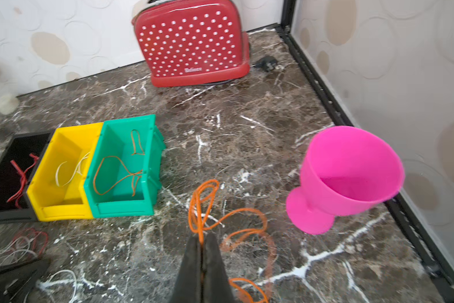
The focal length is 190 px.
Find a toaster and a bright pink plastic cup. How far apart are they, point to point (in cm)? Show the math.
Toaster: pixel (186, 22), depth ≈ 40.7 cm
Bright pink plastic cup: pixel (351, 177), depth ≈ 24.9 cm
Difference in the image plane ≈ 35.3 cm
Depth difference = 40.7 − 24.9 = 15.8 cm
Straight-line distance = √(difference in the image plane² + depth difference²) = √(35.3² + 15.8²) = 38.7 cm
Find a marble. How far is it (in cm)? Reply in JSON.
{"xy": [238, 130], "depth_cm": 44.2}
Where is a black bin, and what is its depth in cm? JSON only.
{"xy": [2, 185], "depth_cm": 42.6}
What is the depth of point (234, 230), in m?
0.34
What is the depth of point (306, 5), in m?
0.55
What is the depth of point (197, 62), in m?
0.48
